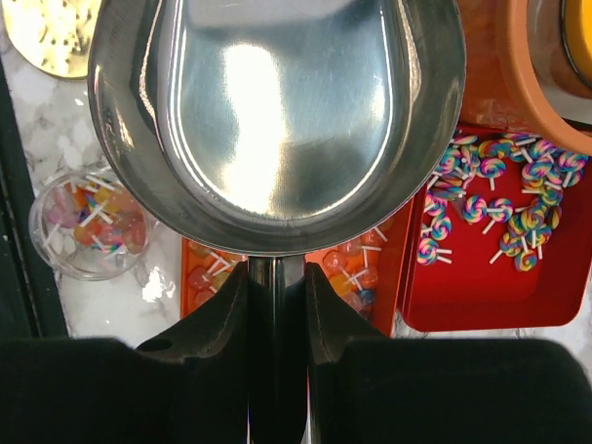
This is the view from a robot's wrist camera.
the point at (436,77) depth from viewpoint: 128 millimeters
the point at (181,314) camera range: 356 millimeters
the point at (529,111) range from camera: 195 millimeters
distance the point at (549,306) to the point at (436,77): 372 millimeters
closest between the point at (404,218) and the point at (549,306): the point at (404,218)
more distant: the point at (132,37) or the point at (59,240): the point at (59,240)
